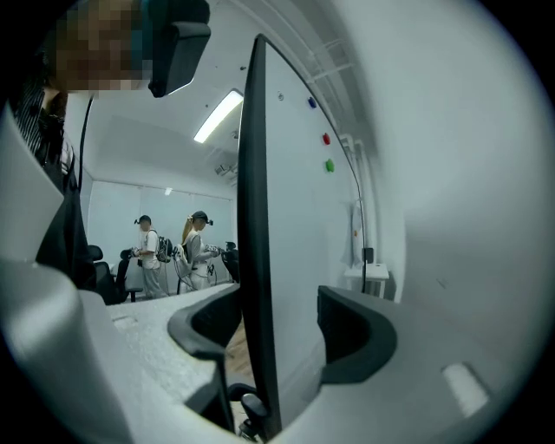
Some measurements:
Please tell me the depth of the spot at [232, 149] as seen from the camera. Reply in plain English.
Maybe 3.27 m.
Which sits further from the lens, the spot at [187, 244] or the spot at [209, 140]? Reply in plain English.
That's the spot at [209, 140].
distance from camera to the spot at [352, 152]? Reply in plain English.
Close to 1.98 m.
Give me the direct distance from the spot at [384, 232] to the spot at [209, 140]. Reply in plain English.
Best guess: 4.32 m.
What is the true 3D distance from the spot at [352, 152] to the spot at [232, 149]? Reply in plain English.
approx 2.99 m
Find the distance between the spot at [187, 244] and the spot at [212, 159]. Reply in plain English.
It comes to 3.06 m.
